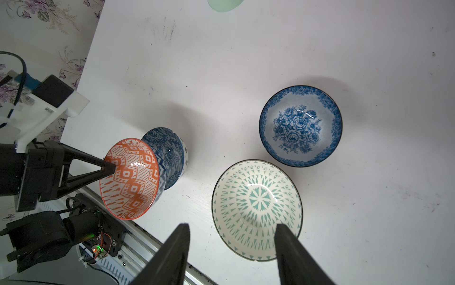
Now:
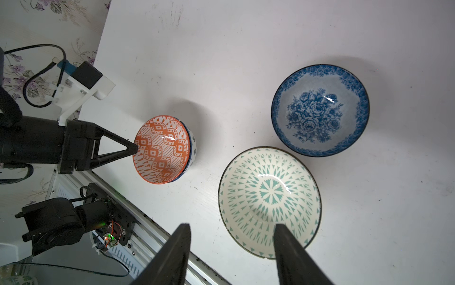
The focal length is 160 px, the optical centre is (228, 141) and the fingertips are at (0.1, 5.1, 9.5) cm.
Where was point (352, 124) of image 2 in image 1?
[329, 137]
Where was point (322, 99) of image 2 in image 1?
[303, 114]
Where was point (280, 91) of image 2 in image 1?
[267, 107]
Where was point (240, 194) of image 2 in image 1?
[231, 202]
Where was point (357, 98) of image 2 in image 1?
[333, 116]
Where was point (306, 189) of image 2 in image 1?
[290, 197]
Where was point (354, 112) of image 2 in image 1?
[330, 127]
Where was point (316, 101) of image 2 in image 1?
[299, 116]
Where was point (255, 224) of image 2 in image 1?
[245, 230]
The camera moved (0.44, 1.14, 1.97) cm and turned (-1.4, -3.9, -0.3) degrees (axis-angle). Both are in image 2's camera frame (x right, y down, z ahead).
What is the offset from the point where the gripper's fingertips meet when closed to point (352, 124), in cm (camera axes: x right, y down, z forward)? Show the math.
In image 1: (329, 137)
Lens distortion: small
Without the rotation = (329, 137) rotated by (1.4, 3.9, 0.3) degrees = (345, 133)
Disparity in y = 133 - 124 = 9 px, too small to triangulate
Depth ≈ 21.2 cm
Right of the camera = (x - centre x) * depth / focal length = (352 - 228) * 21.2 / 160 = 16.4 cm
Down from the camera = (y - centre y) * depth / focal length = (124 - 141) * 21.2 / 160 = -2.3 cm
Offset = (right, down, depth) - fingertips = (16.4, -2.3, 21.2) - (0.1, 5.1, 9.5) = (16.3, -7.4, 11.7) cm
Between the fingers? no
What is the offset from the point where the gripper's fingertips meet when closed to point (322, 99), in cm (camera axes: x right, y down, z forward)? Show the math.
In image 1: (303, 114)
Lens distortion: small
Without the rotation = (303, 114) rotated by (1.4, 3.9, 0.3) degrees = (317, 109)
Disparity in y = 109 - 99 = 10 px
Pixels from centre = 109 - 141 = -32 px
Depth = (focal length * move down - pixels from centre * move ahead) / disparity = (160 * 1.14 - (-32) * 1.97) / 10 = (182.4 - (-63.04)) / 10 = 245.44 / 10 = 24.5 cm
Right of the camera ≈ 14.4 cm
Down from the camera ≈ -6.0 cm
Offset = (right, down, depth) - fingertips = (14.4, -6.0, 24.5) - (0.1, 5.1, 9.5) = (14.3, -11.1, 15.0) cm
Between the fingers? no
